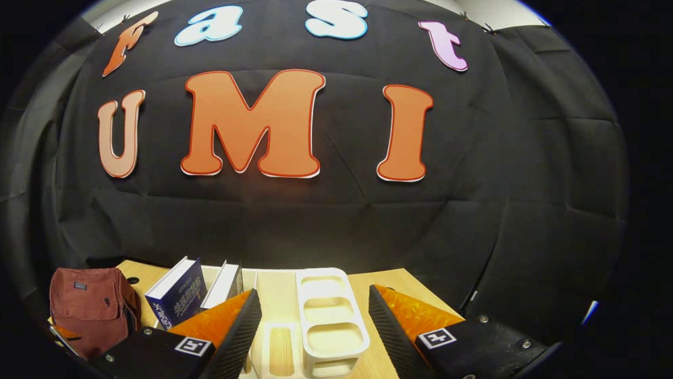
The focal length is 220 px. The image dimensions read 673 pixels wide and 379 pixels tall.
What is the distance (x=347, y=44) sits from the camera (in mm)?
466

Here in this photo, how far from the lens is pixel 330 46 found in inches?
18.08

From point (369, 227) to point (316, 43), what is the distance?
59.1 cm

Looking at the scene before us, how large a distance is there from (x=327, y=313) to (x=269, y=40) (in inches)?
27.97

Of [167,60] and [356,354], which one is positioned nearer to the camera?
[356,354]

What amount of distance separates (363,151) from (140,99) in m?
0.66

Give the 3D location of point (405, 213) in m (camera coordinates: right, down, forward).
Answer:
(0.200, 0.075, 0.600)

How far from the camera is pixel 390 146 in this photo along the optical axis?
529mm

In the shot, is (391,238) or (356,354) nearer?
(356,354)

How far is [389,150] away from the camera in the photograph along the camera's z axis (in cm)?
53.1

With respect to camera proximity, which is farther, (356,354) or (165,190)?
(165,190)

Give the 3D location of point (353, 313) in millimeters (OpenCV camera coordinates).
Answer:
(35, 225, 296)

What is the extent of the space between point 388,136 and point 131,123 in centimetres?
72.5

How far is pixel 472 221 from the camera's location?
65.9 cm

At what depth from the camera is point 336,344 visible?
9.06 inches

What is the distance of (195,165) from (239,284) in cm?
34.9

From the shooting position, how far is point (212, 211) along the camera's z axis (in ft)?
1.65

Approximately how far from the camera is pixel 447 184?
60.1 cm

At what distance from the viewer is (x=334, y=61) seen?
0.47m

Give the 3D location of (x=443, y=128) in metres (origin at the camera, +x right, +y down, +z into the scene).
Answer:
(0.315, -0.200, 0.554)

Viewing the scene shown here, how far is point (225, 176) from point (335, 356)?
0.48 m
